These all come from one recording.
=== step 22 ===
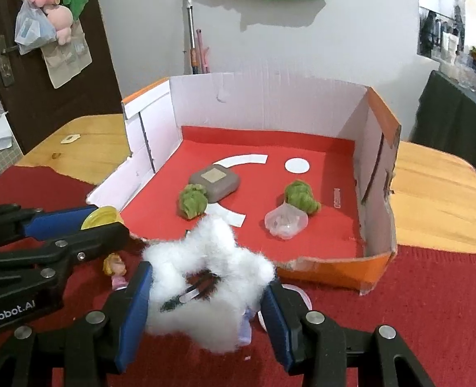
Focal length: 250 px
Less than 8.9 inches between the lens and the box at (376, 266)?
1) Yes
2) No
1
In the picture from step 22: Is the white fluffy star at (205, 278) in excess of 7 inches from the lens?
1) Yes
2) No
2
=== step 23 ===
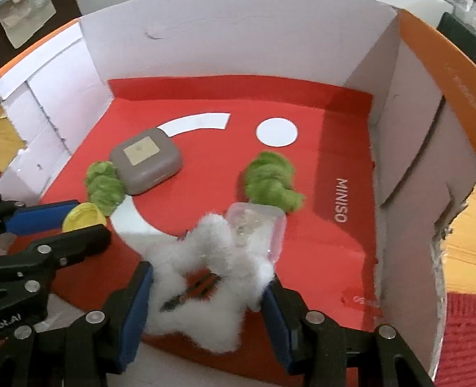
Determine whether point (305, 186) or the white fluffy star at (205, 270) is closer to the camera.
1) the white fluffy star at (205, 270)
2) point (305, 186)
1
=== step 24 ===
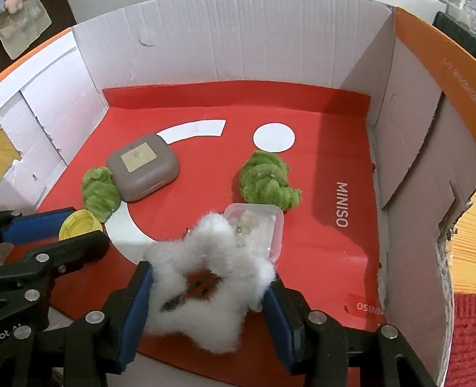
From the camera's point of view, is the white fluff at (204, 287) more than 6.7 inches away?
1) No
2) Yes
1
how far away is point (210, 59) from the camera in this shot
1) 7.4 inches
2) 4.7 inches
1
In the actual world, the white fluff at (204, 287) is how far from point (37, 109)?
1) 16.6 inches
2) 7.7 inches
2
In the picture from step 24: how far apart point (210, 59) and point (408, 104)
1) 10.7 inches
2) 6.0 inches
2
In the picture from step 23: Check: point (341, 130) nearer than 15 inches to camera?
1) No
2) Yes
2
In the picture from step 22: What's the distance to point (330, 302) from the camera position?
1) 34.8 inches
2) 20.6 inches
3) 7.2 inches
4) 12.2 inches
3
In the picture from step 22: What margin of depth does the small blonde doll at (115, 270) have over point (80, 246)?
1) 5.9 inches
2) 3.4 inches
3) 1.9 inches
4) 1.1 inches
2
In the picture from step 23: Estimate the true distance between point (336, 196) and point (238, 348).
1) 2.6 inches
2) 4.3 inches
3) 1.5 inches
2
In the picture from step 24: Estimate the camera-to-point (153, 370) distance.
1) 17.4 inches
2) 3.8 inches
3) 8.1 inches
2
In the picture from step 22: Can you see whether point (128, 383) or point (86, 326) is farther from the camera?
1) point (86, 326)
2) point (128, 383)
2
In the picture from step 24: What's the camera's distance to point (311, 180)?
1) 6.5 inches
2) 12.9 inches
1
